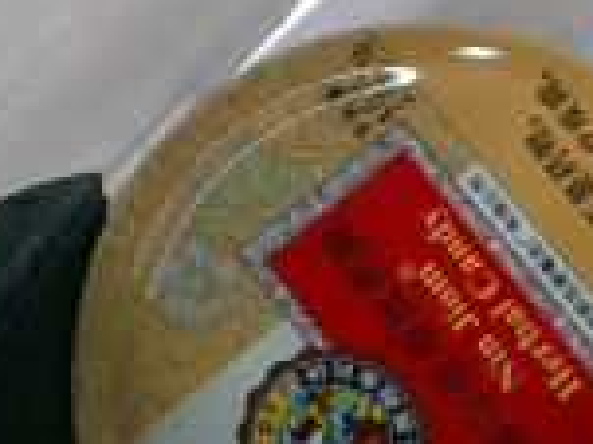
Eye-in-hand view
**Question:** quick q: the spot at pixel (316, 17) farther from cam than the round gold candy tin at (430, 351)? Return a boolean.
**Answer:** true

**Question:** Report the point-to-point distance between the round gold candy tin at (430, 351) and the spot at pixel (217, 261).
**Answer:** about 21 millimetres

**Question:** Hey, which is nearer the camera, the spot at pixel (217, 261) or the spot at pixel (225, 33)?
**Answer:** the spot at pixel (217, 261)

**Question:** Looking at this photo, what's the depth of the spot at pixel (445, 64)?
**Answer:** about 79 millimetres

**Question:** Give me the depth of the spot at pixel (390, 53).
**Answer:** about 80 millimetres

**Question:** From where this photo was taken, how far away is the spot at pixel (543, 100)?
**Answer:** about 78 millimetres

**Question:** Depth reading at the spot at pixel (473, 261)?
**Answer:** about 77 millimetres

